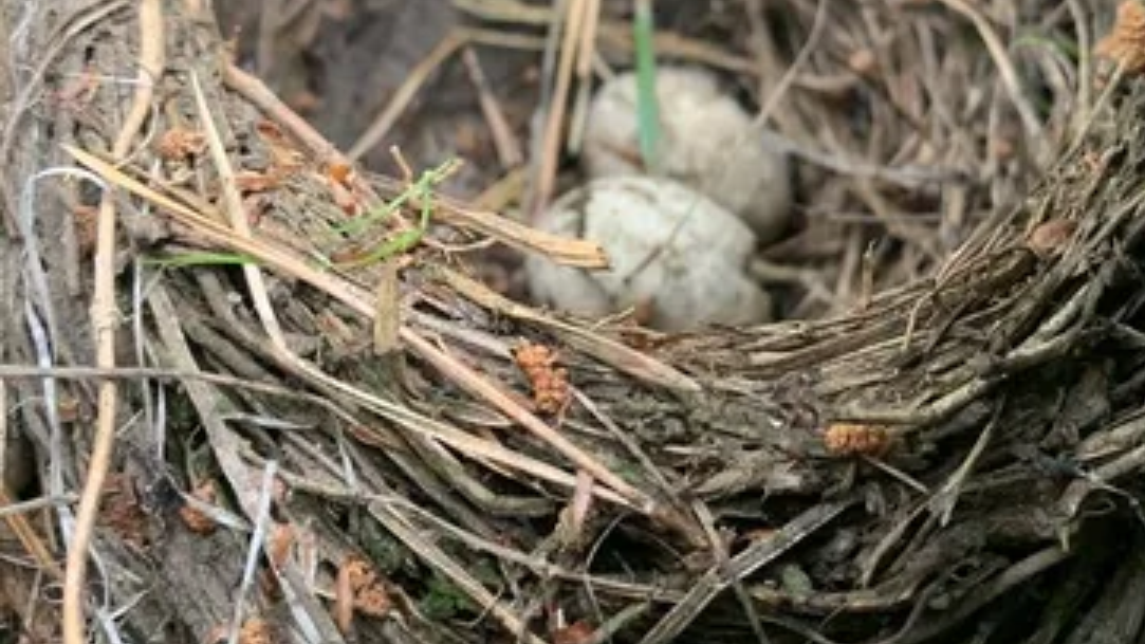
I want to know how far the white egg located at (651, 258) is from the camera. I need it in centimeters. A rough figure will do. 32
